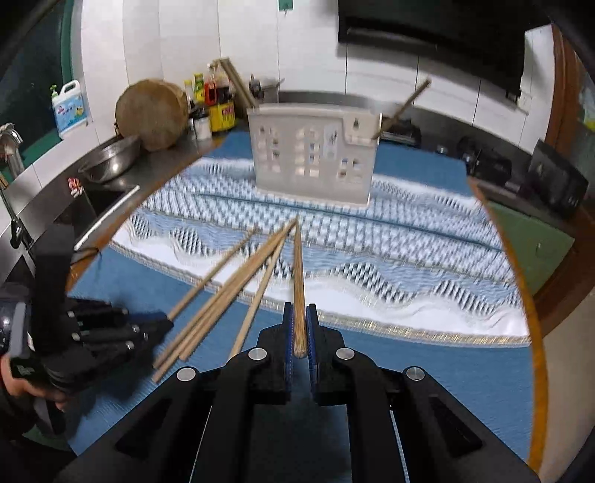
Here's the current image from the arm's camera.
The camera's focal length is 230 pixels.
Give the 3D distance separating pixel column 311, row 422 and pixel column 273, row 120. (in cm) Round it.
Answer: It's about 36 cm.
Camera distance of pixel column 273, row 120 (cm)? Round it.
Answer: About 28 cm.
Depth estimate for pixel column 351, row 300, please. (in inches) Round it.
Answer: Around 9 in.
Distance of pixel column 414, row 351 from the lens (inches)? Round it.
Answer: I'd say 7 in.
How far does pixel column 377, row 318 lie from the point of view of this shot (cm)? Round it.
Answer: Close to 22 cm.
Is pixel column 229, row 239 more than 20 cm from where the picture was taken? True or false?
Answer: True
